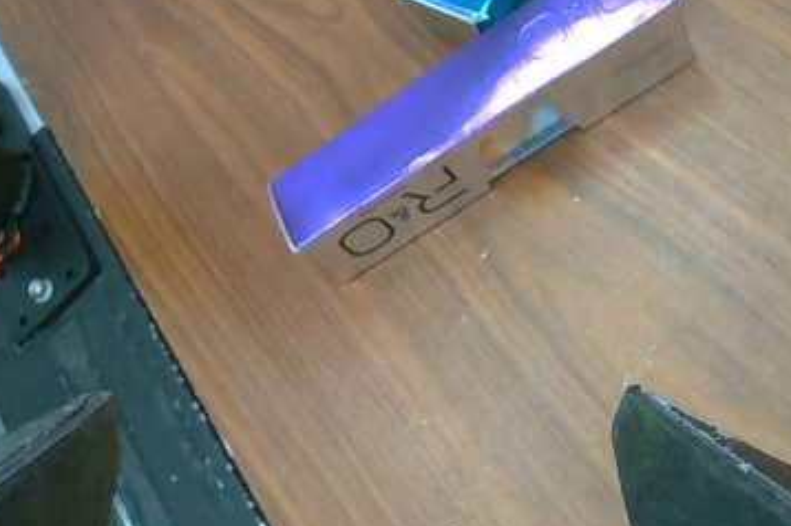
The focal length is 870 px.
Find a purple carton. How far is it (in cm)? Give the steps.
Pixel: (478, 116)
Opposite edges: (444, 61), (513, 164)
Apparent span = √((513 − 444)² + (164 − 61)²) = 124 px
Real span ≈ 5.4 cm
Distance from the camera = focal length × real span ÷ apparent span = 870 × 5.4 ÷ 124 = 37.9 cm
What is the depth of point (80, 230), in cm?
51.0
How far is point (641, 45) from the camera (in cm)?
34.8
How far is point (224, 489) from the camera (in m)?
0.41
